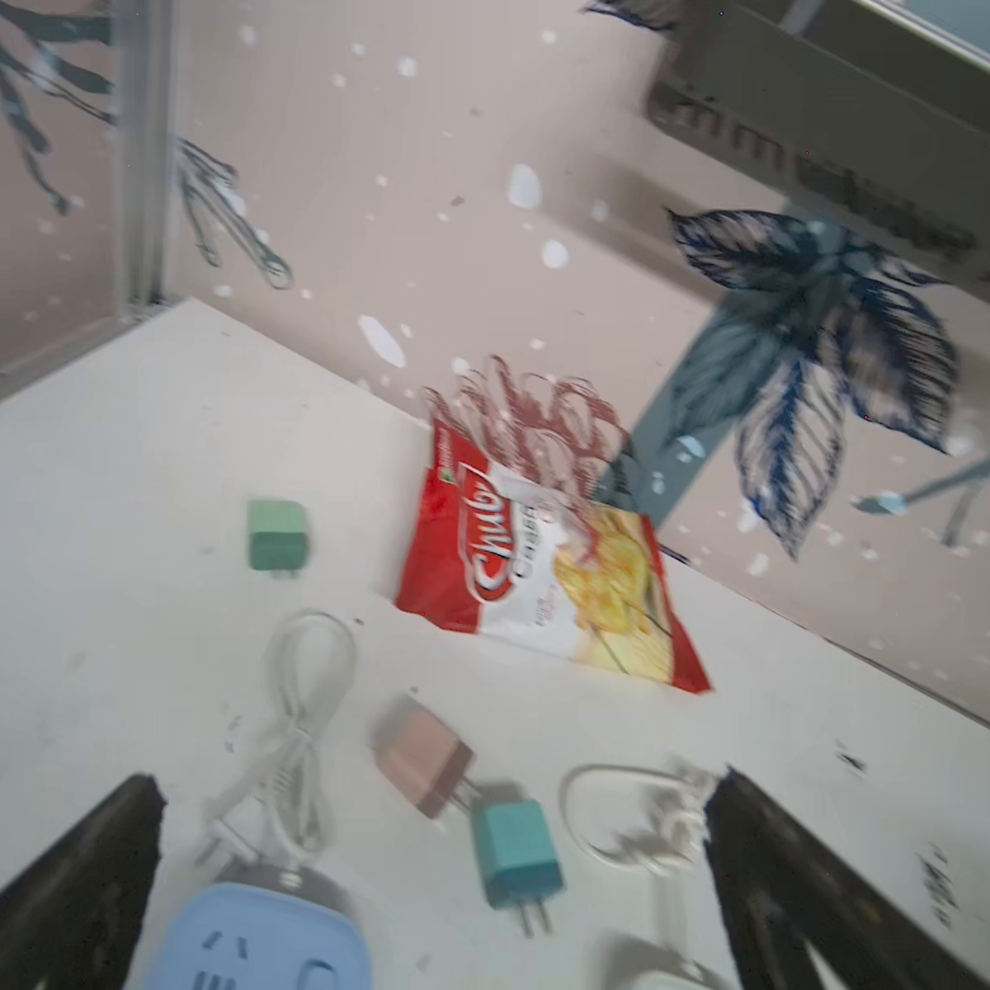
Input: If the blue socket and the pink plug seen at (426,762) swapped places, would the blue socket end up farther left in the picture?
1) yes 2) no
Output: 2
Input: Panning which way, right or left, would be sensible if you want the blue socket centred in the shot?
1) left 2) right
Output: 1
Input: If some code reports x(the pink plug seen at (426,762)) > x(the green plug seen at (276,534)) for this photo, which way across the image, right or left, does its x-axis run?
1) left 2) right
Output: 2
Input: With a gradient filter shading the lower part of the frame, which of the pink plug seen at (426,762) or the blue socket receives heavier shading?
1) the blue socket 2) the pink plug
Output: 1
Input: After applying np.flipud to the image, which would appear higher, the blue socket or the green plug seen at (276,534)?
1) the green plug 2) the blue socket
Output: 2
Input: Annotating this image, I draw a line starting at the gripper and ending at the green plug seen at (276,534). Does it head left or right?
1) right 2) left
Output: 2
